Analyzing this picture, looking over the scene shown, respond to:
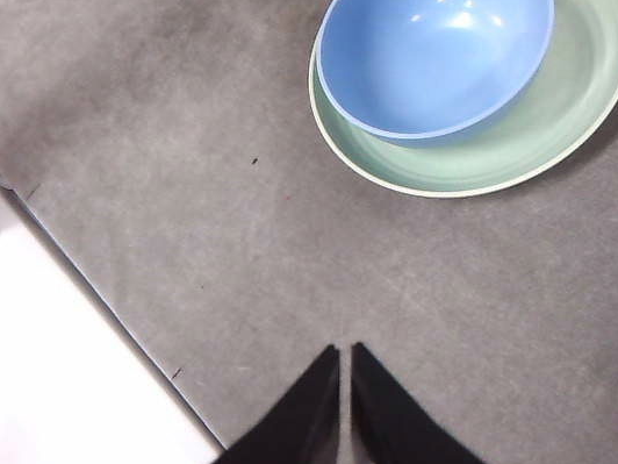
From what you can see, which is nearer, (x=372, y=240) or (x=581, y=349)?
(x=581, y=349)

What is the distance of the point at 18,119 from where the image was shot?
0.504m

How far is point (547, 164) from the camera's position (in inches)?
11.10

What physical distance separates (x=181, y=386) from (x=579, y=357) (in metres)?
0.246

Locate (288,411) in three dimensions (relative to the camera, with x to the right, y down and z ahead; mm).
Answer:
(-3, 31, 90)

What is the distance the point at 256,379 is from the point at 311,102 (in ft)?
0.608

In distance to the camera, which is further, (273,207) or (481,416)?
(273,207)

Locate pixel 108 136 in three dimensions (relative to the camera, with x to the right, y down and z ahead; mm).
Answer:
(-167, -80, 453)

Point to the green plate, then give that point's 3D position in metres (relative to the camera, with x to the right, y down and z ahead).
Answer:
(567, 99), at (0.156, -0.080, 0.308)

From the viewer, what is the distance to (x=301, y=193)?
0.367 m

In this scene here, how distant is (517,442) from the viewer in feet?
0.887

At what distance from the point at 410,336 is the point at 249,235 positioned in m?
0.135

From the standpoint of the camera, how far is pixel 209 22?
0.449 metres

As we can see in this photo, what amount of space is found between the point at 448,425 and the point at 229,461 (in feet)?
0.783

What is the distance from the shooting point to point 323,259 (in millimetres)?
345

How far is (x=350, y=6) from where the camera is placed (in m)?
0.334

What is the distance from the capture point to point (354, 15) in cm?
33.8

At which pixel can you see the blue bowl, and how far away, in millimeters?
(435, 47), 348 millimeters
